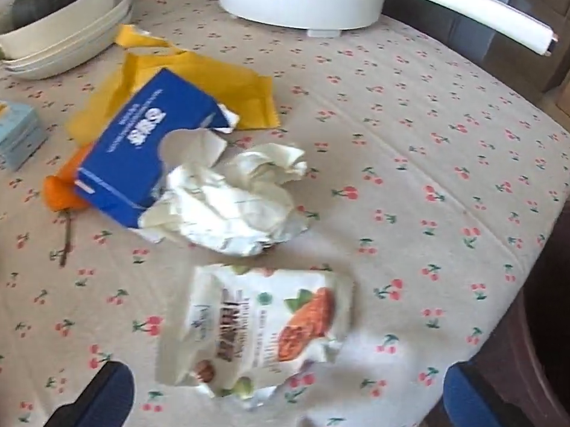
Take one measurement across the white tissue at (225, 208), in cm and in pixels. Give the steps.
Real span ≈ 5.8 cm
Edge pixels: (218, 251), (235, 155)
Span in pixels = √((235 - 218)² + (251 - 155)²) = 97 px
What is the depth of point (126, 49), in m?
0.336
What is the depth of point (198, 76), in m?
0.245
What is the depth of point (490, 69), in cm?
50.1
